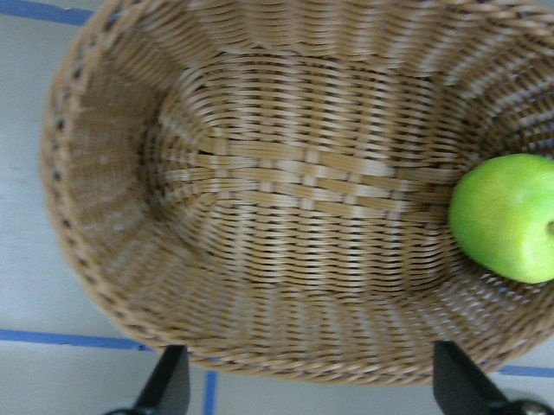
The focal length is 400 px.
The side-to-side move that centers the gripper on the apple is 12 cm right.
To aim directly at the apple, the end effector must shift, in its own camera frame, up.
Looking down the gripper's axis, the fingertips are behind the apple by 9 cm.
